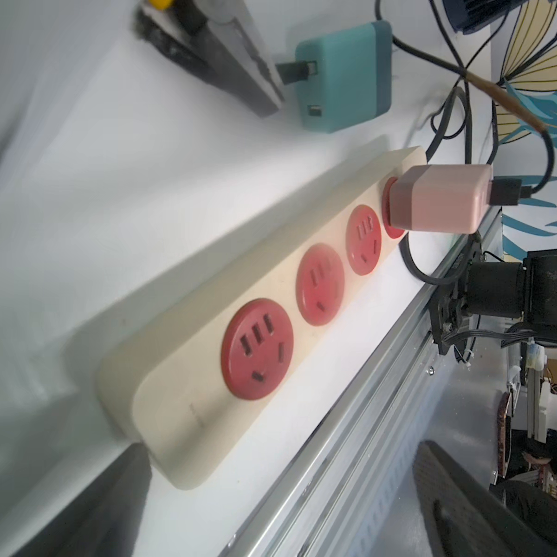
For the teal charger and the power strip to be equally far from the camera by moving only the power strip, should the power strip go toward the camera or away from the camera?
Away from the camera.
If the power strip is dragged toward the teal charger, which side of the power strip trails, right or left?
Left.
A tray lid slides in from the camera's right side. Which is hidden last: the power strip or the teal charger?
The power strip.
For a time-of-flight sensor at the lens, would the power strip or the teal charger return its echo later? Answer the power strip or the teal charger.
The teal charger.
